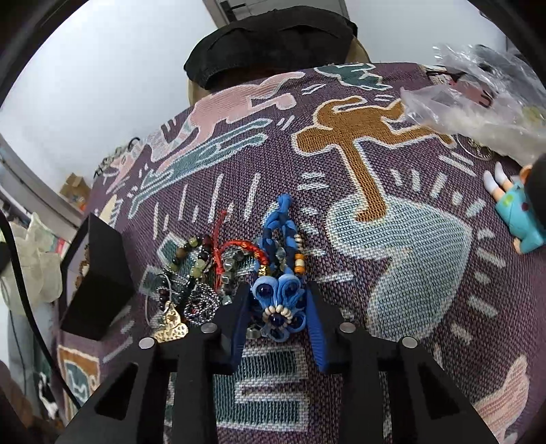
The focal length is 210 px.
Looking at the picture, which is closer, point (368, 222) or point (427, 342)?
point (427, 342)

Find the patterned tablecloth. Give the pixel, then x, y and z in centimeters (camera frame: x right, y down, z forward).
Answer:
[409, 246], at (9.0, 0.7, 12.2)

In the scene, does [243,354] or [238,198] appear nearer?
[243,354]

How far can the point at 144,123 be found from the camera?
134.1 centimetres

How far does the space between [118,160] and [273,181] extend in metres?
0.43

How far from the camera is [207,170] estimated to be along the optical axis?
23.2 cm

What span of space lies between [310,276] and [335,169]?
96 mm

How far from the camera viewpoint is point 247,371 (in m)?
0.12

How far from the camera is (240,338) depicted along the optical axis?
81 millimetres

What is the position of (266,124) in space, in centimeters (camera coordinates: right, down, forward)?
(-1.3, -14.2, 24.3)

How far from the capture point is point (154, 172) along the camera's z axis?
28.8cm

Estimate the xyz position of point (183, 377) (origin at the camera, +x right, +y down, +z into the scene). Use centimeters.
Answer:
(-3.0, 4.6, 5.1)

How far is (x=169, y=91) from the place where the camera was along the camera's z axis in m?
1.18

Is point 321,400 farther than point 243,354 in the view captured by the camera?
No

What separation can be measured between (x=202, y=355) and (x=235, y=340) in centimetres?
1.7

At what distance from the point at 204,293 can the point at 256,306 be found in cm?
5.6

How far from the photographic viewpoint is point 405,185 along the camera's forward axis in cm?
14.2

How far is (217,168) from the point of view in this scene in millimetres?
228
